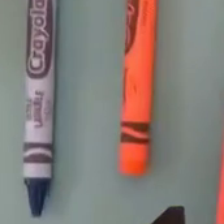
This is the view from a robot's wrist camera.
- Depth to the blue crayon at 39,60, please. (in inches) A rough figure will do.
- The blue crayon at 39,60 sits about 6 in away.
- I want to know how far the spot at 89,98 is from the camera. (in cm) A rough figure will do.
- The camera is 14 cm from the spot at 89,98.
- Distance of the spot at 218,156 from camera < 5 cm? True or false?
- false
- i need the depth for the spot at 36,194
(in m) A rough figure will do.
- I'd estimate 0.14 m.
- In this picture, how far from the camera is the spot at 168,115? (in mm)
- Approximately 129 mm.
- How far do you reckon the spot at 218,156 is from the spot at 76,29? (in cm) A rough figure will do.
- I get 6 cm.
